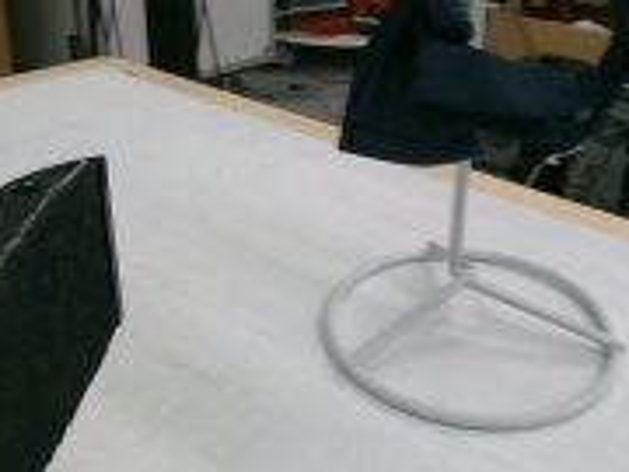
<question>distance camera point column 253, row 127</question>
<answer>Around 601 mm.</answer>
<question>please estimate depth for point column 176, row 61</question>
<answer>Around 1540 mm.</answer>
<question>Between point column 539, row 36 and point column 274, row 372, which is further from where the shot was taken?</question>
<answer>Point column 539, row 36.</answer>
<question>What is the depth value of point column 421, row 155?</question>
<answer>Around 227 mm.</answer>
